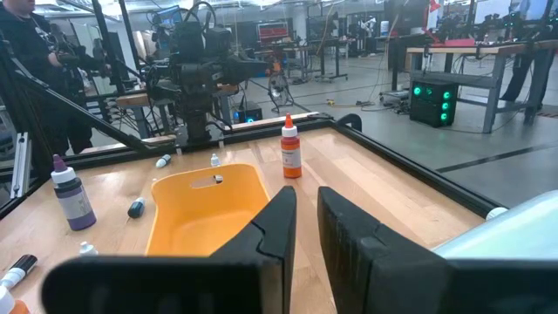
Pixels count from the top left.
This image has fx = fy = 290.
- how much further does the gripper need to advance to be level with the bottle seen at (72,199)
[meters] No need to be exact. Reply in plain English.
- 0.27 m forward.
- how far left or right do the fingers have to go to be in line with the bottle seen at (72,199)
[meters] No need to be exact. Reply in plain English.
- About 0.32 m to the left, I think.
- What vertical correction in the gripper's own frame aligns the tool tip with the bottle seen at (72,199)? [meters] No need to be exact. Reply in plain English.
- Move 0.15 m down.
